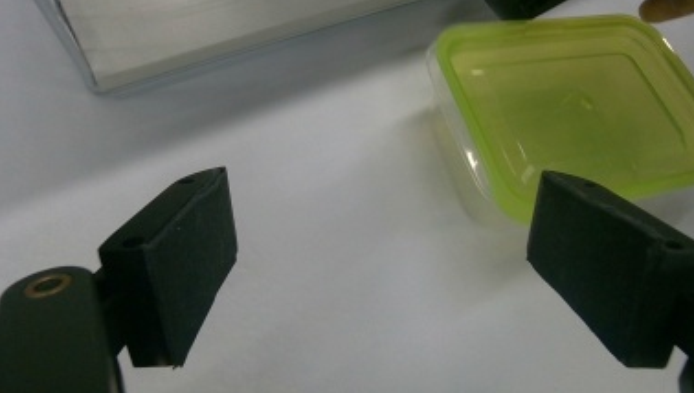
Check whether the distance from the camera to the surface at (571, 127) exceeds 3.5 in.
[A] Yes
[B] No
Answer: [A] Yes
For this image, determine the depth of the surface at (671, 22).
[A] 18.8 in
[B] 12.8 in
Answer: [B] 12.8 in
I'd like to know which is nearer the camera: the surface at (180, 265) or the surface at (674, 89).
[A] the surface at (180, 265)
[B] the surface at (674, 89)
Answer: [A] the surface at (180, 265)
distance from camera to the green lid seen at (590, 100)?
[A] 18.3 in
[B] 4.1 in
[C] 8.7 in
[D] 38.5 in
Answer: [C] 8.7 in
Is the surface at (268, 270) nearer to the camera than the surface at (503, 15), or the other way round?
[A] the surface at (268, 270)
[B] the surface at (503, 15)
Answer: [A] the surface at (268, 270)
